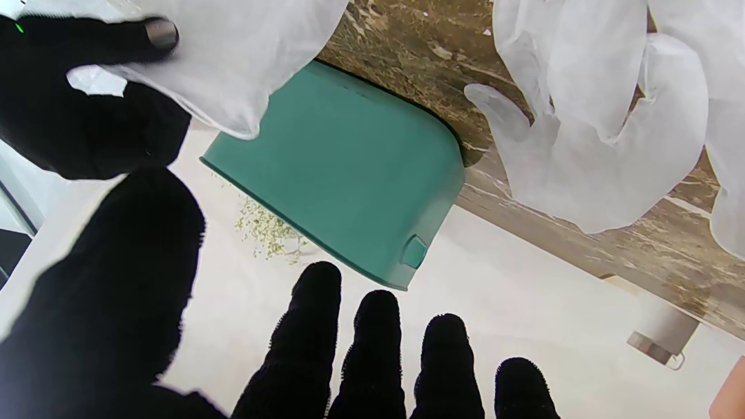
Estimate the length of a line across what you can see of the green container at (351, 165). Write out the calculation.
True size ≈ 14.6 cm
Opposite edges: (299, 231), (386, 91)
Size in the image = √((386 − 299)² + (231 − 91)²) = 165 px
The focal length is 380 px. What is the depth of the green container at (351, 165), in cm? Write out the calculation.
Distance = focal length × true size ÷ size in the image = 380 × 14.6 ÷ 165 = 33.6 cm
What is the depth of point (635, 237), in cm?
31.8
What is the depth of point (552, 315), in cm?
53.7
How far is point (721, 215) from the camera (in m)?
0.185
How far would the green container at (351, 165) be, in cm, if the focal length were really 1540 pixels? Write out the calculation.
Distance = focal length × true size ÷ size in the image = 1540 × 14.6 ÷ 165 = 136.3 cm
